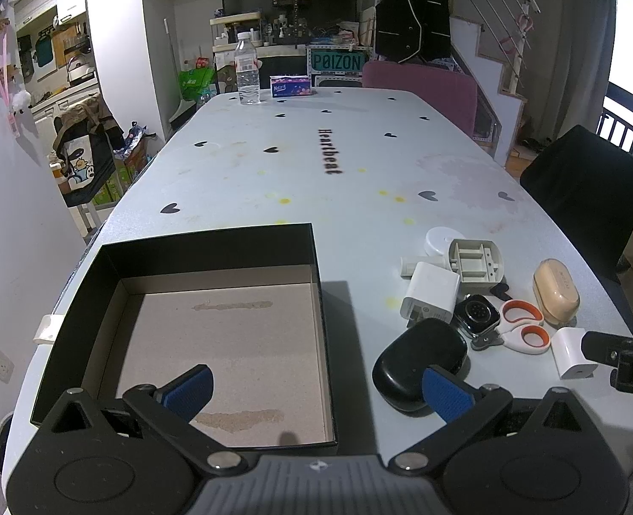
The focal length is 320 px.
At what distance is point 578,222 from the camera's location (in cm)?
75.0

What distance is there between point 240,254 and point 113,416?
0.203 metres

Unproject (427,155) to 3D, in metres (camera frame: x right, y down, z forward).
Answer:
(0.208, -0.197, 0.552)

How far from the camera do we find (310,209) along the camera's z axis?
0.399 metres

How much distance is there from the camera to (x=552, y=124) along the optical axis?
2094 millimetres

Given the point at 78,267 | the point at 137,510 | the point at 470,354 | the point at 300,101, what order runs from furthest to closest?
the point at 300,101 → the point at 78,267 → the point at 470,354 → the point at 137,510

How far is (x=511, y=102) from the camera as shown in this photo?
179.9 centimetres

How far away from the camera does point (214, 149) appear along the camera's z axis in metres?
0.573

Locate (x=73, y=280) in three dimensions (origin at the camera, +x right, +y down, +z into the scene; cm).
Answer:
(-30.0, 1.9, 30.8)

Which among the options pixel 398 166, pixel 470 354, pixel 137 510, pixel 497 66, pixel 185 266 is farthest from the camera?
pixel 497 66

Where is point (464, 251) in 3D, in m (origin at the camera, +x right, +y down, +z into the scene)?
(0.151, -0.009, 0.300)

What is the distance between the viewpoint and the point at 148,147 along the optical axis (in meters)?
1.959

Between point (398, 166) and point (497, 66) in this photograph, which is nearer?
point (398, 166)

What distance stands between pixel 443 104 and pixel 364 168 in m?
1.547

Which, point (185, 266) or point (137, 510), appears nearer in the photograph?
point (137, 510)

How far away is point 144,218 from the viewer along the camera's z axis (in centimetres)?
39.8

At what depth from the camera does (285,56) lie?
169.3 cm

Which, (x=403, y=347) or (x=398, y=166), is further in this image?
(x=398, y=166)

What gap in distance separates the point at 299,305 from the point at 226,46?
6.753 ft

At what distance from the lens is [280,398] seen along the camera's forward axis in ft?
0.693

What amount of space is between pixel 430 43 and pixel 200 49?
1610 millimetres

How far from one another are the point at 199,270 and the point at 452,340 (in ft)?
0.728

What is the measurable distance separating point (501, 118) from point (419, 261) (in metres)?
2.283
